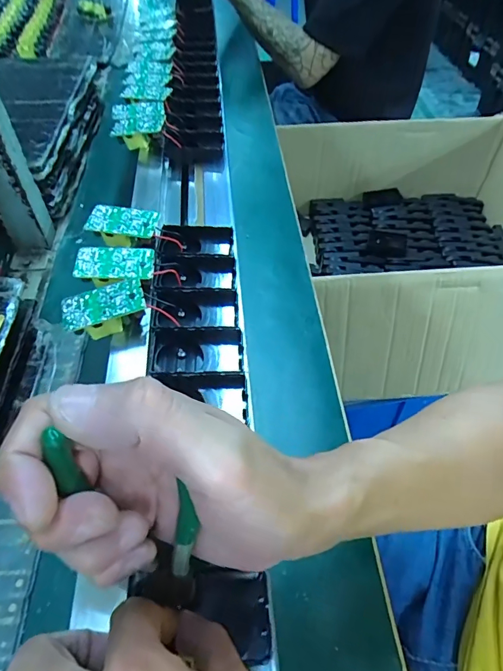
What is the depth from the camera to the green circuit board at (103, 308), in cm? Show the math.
Edge pixels: (62, 325), (144, 296)
True size across the view ≈ 6.9 cm
Size in pixels = √((144 - 62)² + (325 - 296)²) = 87 px
Focal length ≈ 420 px
Distance from the camera = focal length × true size / size in pixels = 420 × 6.9 / 87 = 33.3 cm
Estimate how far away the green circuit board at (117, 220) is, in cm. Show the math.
Edge pixels: (88, 217), (158, 226)
True size across the view ≈ 6.7 cm
Size in pixels = √((158 - 88)² + (226 - 217)²) = 71 px
Distance from the camera = focal length × true size / size in pixels = 420 × 6.7 / 71 = 39.6 cm
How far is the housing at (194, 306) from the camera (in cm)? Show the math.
Edge pixels: (156, 306), (237, 306)
True size across the view ≈ 7.0 cm
Size in pixels = 237 - 156 = 81 px
Distance from the camera = focal length × true size / size in pixels = 420 × 7.0 / 81 = 36.3 cm
